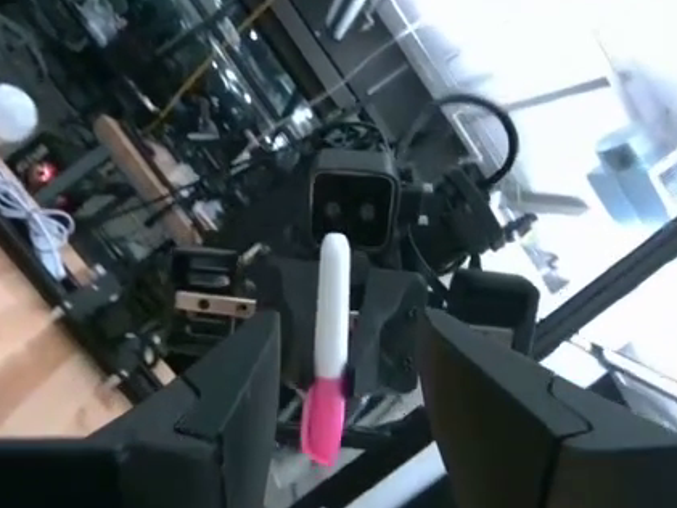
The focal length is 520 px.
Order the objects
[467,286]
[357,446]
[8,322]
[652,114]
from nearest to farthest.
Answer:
1. [467,286]
2. [8,322]
3. [357,446]
4. [652,114]

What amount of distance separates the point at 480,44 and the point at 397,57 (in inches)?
29.12

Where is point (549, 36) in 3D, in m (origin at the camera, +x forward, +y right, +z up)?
(3.380, 1.343, 1.394)

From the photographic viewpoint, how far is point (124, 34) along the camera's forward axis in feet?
12.718

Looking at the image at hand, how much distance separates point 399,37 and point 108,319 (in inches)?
165.47

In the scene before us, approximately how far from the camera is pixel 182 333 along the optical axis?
0.282 metres

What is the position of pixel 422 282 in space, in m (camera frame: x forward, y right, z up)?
(0.250, 0.039, -0.013)

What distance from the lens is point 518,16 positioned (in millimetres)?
3476

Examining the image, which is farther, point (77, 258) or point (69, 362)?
point (77, 258)

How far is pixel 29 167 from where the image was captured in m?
2.178

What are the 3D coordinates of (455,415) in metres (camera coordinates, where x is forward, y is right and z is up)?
(0.088, 0.019, -0.027)

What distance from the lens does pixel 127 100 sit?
149.12 inches

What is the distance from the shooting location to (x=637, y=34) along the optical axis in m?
2.936

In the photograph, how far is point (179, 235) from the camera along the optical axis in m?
1.868

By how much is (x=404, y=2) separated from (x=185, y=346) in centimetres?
430.7

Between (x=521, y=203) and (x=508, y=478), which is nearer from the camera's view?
(x=508, y=478)

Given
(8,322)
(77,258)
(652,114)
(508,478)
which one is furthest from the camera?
(652,114)

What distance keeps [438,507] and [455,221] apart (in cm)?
297.1

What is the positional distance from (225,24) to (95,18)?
987 millimetres

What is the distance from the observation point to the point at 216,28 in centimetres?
409.8

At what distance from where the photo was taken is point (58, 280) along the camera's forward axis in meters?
0.635

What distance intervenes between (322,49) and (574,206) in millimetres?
2338

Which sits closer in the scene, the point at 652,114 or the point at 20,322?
the point at 20,322
